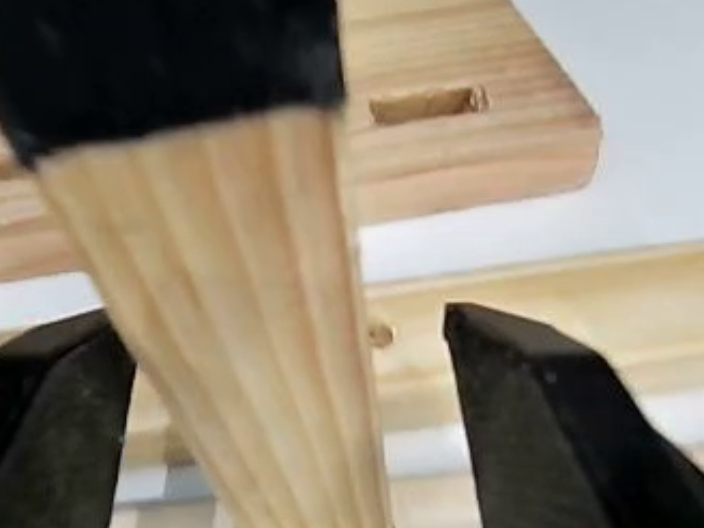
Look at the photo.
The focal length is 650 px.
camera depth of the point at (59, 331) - 3.4 in
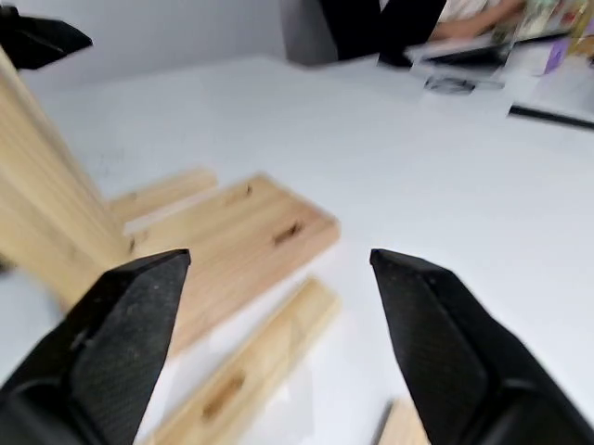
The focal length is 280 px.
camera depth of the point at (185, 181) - 14.8 in
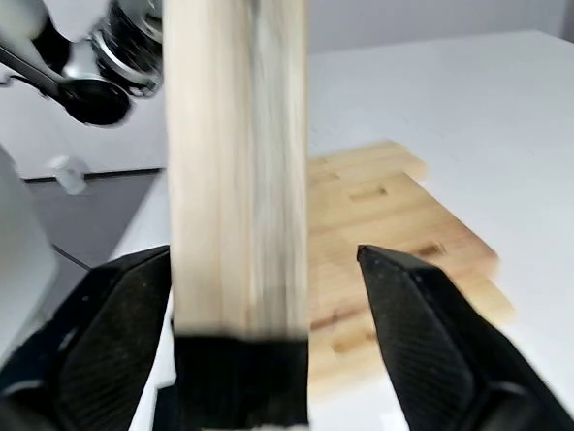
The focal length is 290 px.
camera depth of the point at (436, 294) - 2.5 in
